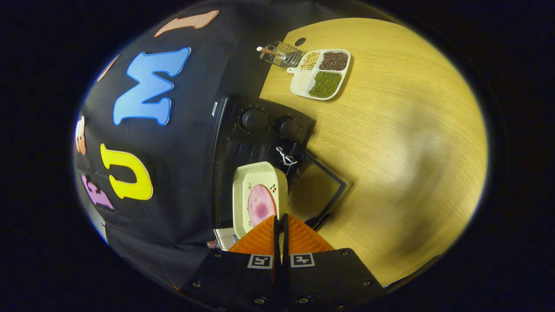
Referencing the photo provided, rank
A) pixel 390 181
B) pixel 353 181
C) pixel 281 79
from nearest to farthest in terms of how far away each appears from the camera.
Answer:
pixel 390 181, pixel 353 181, pixel 281 79

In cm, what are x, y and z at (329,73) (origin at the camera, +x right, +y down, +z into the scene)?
(10.7, -20.4, 22.4)

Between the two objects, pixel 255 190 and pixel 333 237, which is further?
pixel 333 237

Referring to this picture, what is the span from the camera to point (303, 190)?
309 millimetres

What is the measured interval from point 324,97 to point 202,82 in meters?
0.423

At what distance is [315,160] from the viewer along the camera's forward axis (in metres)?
0.241

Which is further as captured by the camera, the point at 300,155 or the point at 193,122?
the point at 193,122

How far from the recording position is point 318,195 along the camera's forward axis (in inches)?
10.67

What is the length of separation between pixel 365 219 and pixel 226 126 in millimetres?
296

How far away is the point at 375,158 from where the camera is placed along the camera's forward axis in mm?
185

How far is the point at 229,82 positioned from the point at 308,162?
1.391 ft

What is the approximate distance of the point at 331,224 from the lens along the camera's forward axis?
25.4 cm

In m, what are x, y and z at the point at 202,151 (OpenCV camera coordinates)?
(-0.310, -0.036, 0.509)

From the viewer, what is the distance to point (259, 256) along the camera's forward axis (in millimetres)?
64

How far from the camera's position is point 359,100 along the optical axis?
0.196m

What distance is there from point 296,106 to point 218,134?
0.224m

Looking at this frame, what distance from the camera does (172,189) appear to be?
502 millimetres
